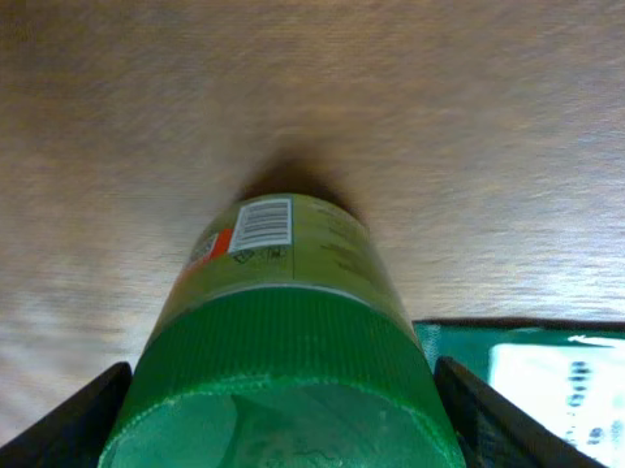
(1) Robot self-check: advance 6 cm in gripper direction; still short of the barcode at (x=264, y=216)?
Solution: No.
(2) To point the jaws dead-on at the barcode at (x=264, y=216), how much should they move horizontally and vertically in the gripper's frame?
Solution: 0.5 cm left / 2.7 cm up.
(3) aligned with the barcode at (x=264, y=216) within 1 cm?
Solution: No.
